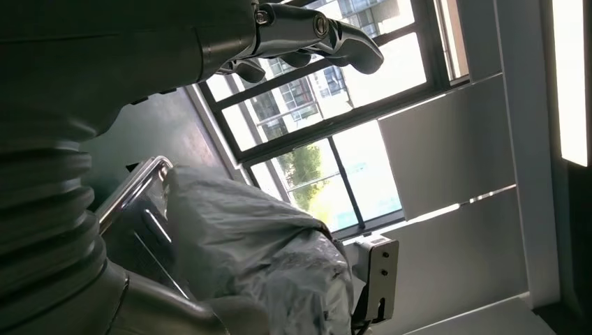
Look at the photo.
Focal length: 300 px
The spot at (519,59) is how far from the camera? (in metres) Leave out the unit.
2.241

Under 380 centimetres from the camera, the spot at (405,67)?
yes

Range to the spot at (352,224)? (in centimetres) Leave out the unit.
333.2

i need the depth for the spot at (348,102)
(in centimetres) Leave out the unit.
288.0

